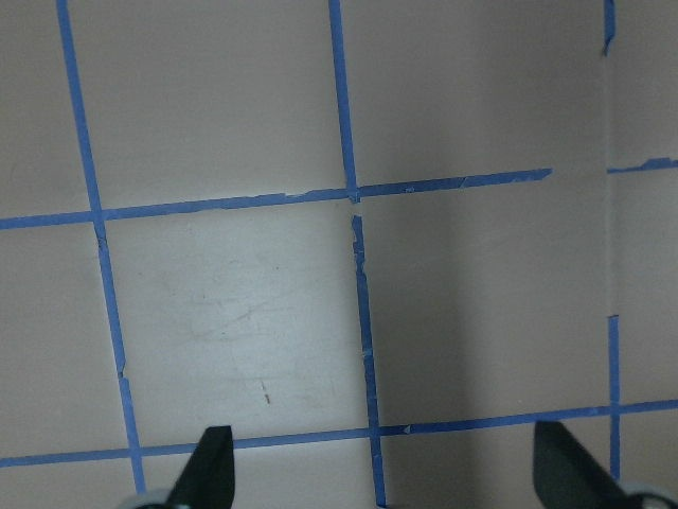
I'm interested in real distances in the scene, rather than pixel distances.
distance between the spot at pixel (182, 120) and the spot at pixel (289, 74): 11cm
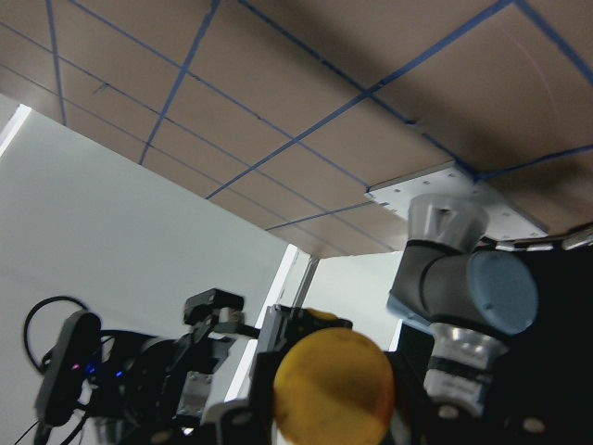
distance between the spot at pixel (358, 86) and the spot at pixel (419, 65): 11cm
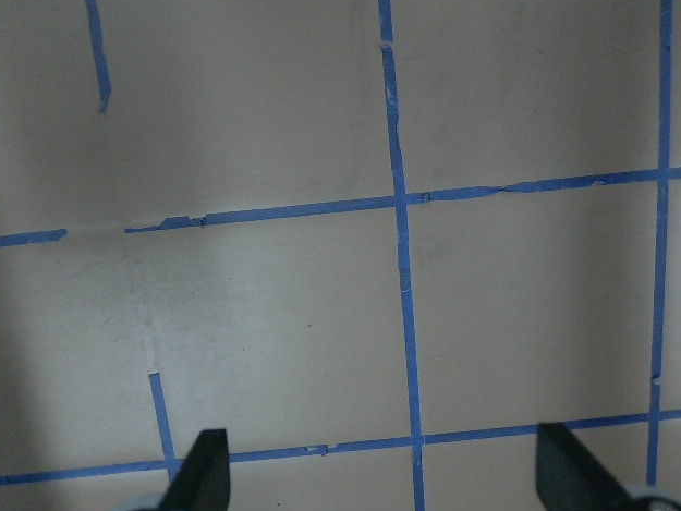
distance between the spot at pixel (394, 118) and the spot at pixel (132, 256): 27cm
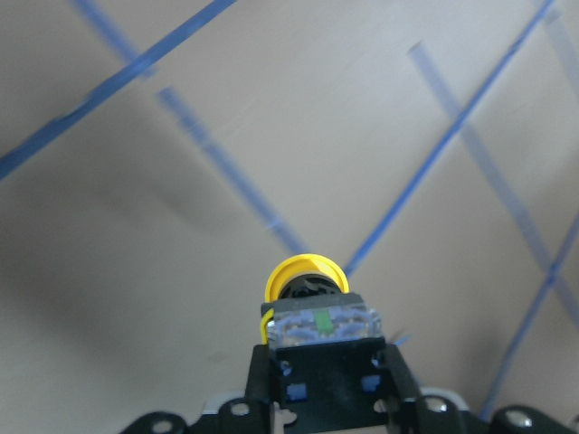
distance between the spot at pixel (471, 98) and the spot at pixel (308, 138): 24cm
